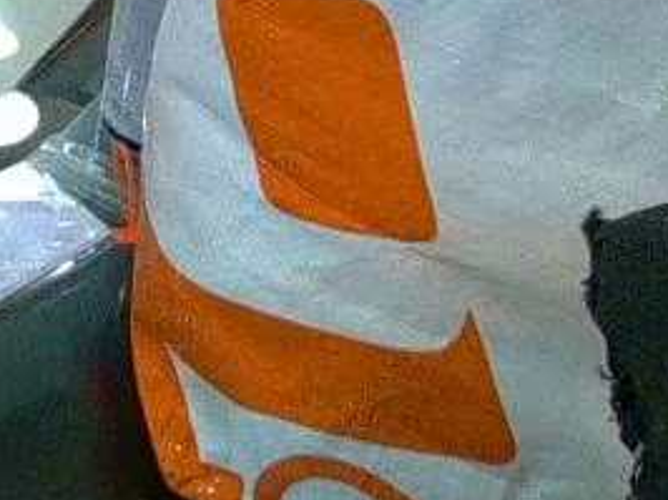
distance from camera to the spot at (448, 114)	23.4 centimeters
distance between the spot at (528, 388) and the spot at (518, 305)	2.5 centimeters
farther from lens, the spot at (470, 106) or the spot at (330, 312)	The spot at (330, 312)
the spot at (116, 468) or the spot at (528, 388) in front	The spot at (528, 388)
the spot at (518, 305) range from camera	25.1 centimeters
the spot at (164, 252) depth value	31.1 centimeters
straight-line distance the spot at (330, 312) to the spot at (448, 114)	6.8 centimeters
